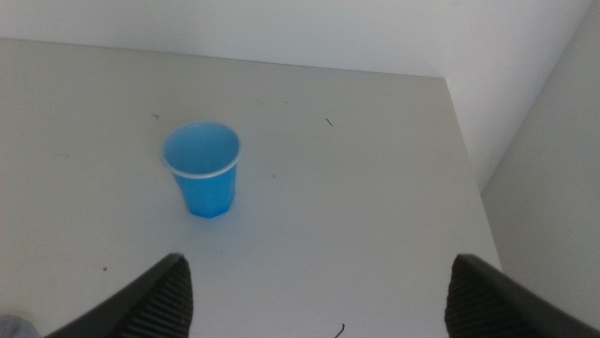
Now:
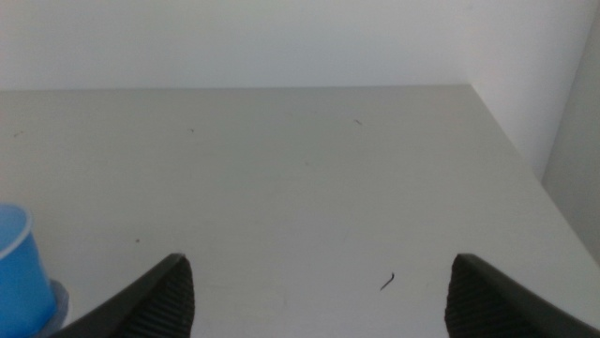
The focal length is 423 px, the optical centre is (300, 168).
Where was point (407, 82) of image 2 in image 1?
[382, 71]
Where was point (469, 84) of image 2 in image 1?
[442, 79]
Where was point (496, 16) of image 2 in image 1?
[479, 18]
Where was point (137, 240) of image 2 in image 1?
[106, 268]
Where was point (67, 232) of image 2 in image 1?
[36, 253]
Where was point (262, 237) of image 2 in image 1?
[228, 269]
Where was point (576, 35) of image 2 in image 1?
[553, 43]
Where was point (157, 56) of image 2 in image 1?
[117, 21]
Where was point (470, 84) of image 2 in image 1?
[443, 79]
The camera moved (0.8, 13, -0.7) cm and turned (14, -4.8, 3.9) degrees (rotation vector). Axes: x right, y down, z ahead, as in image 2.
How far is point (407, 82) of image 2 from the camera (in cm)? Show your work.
In image 1: (382, 71)
Lens distortion: small
Corrected for the turn = (382, 71) rotated by (-14, 4.8, -3.9) degrees = (414, 169)
Disparity in y = 169 - 82 = 87 px
Pixels from centre = 169 - 168 = 1 px
Depth = (focal length × move down - pixels from centre × move ahead) / disparity = (423 × 13 - 1 × (-0.7)) / 87 = (5499 - (-0.7)) / 87 = 5499.7 / 87 = 63.2 cm
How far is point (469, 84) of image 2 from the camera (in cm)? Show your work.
In image 1: (442, 79)
Lens distortion: small
Corrected for the turn = (442, 79) rotated by (-14, 4.8, -3.9) degrees = (476, 172)
Disparity in y = 172 - 84 = 88 px
Pixels from centre = 172 - 168 = 4 px
Depth = (focal length × move down - pixels from centre × move ahead) / disparity = (423 × 13 - 4 × (-0.7)) / 88 = (5499 - (-2.8)) / 88 = 5501.8 / 88 = 62.5 cm
